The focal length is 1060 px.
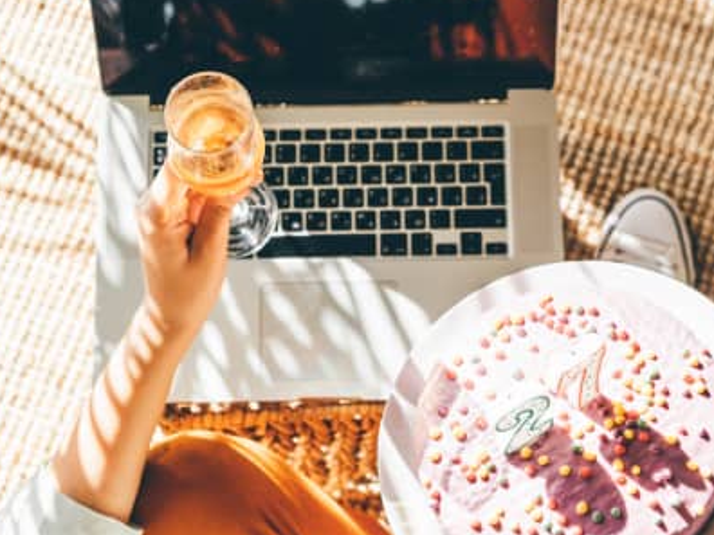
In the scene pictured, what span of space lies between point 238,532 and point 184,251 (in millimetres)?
337

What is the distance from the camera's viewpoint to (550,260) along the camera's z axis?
1.12 m

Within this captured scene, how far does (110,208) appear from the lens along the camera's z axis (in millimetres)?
1142

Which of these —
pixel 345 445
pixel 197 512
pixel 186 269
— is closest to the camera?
pixel 186 269

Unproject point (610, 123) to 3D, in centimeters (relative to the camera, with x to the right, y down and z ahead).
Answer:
(35, -20, 147)

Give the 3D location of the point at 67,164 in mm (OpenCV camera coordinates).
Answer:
(-405, -144, 1482)

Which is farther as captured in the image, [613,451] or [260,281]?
[260,281]

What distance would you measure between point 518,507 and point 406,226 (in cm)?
34

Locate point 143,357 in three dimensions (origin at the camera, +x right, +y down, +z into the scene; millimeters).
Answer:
(-175, 74, 872)

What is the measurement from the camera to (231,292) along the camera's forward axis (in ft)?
3.66

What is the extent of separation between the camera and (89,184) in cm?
148

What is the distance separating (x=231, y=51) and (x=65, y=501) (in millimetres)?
474

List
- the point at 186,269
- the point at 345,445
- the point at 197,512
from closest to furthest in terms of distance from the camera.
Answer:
the point at 186,269 → the point at 197,512 → the point at 345,445

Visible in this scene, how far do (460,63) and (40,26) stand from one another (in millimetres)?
725

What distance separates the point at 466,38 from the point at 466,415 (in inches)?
15.0

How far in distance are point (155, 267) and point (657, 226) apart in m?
0.79

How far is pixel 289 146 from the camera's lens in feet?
3.77

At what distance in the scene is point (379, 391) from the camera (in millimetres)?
1098

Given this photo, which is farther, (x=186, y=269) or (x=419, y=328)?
(x=419, y=328)

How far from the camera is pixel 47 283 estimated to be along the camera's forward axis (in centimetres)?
146

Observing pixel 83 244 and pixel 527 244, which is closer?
pixel 527 244

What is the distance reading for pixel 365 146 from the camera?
114cm

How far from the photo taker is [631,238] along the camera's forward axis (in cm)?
138
